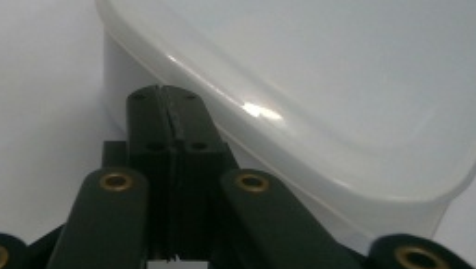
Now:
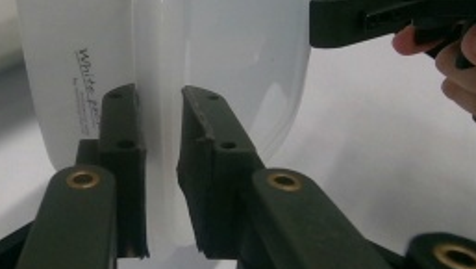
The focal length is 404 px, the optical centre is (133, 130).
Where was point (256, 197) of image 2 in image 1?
on the gripper
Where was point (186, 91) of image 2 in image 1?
moved
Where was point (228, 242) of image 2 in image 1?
on the gripper
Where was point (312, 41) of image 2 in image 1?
moved
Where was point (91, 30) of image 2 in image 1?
out of view
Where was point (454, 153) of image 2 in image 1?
out of view
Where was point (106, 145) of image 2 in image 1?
on the gripper
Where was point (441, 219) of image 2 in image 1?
out of view
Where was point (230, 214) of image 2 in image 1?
on the gripper
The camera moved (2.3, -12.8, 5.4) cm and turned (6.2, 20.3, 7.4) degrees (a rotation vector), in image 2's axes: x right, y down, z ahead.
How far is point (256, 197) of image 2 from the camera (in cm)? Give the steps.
Same point in image 1: it moves with the camera, so can't triangulate
Estimated depth ~ 7.2 cm
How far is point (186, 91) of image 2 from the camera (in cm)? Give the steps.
Same point in image 1: it moved, so can't triangulate
Estimated depth ~ 11.0 cm
